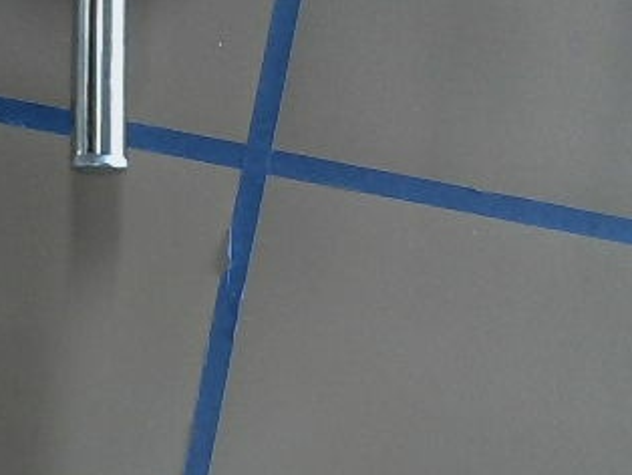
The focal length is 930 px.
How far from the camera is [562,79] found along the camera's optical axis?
37.6cm

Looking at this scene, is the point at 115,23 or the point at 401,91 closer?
the point at 115,23

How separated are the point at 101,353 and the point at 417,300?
0.12 m

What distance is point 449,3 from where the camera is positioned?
36.9 centimetres

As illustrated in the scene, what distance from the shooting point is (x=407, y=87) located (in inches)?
14.47

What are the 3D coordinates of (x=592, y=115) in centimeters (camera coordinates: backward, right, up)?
(-37.8, 10.9, 4.8)

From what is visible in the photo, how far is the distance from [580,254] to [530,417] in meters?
0.07

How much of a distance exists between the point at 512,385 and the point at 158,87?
0.596 feet

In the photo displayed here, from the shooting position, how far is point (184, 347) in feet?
1.17

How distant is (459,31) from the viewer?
0.37 meters

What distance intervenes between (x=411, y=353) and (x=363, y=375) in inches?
0.83

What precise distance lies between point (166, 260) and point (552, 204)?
0.15m

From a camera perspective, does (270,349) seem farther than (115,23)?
Yes

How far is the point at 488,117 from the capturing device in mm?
372

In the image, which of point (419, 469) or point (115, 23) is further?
point (419, 469)

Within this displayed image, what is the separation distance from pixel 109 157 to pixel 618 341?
21.7 centimetres

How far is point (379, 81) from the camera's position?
366 mm

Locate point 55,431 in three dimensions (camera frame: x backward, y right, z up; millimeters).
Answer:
(-350, -99, -74)

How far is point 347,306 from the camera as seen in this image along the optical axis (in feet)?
1.20

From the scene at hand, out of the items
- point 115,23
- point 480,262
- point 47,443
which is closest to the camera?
point 115,23

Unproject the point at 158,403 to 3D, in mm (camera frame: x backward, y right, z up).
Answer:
(-355, -61, -64)

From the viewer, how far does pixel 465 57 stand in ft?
1.22

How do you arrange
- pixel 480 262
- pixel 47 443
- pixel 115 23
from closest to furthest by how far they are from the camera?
pixel 115 23 → pixel 47 443 → pixel 480 262
